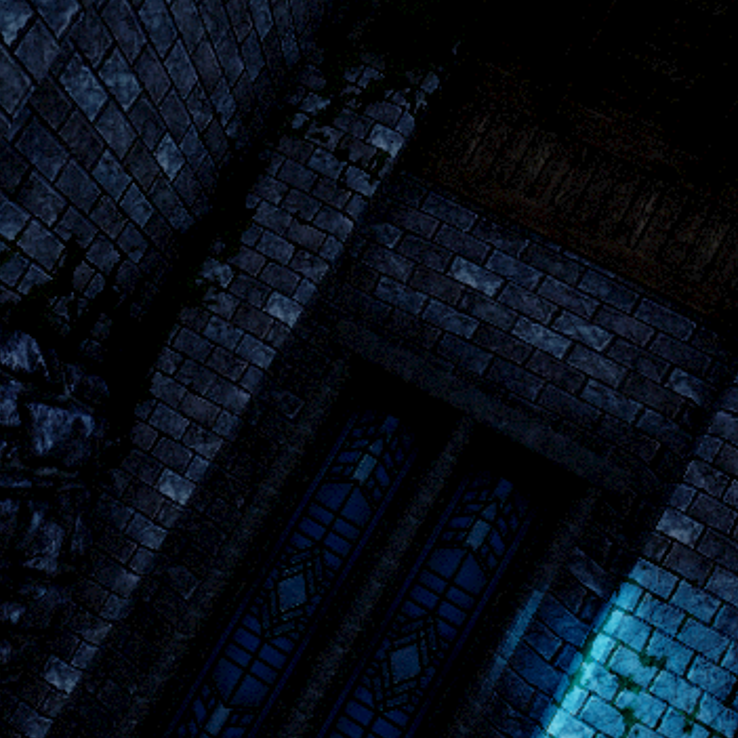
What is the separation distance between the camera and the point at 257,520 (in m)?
4.79

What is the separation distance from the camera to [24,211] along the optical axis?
3499 mm

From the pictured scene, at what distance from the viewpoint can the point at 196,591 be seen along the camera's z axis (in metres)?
4.66

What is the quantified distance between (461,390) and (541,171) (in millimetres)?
1835

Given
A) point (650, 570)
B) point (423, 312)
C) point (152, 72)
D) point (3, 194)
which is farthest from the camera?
point (423, 312)

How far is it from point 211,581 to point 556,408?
109 inches

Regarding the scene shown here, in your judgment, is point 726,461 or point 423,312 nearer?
point 726,461

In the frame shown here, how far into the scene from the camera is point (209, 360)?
4.84m

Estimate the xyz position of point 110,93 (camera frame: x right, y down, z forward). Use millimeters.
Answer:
(-1401, -1470, 3691)

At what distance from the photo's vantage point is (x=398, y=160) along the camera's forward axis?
5300 mm

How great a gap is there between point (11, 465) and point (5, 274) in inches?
42.0

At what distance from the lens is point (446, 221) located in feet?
17.4

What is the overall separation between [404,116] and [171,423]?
9.36ft

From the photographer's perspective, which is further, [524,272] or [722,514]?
[524,272]

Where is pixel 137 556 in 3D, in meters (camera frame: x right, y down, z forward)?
(-1.62, 1.31, 4.54)

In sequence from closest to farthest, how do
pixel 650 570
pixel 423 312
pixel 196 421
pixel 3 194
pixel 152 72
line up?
pixel 3 194, pixel 152 72, pixel 650 570, pixel 196 421, pixel 423 312

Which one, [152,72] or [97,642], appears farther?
[97,642]

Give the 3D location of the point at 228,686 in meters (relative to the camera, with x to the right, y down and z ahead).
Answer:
(-1.08, 2.43, 4.91)

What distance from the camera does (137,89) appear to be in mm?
3877

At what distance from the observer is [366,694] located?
4.85 meters

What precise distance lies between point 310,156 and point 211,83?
3.03 feet

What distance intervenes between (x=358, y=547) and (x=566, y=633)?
63.1 inches

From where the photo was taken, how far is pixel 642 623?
4.28m
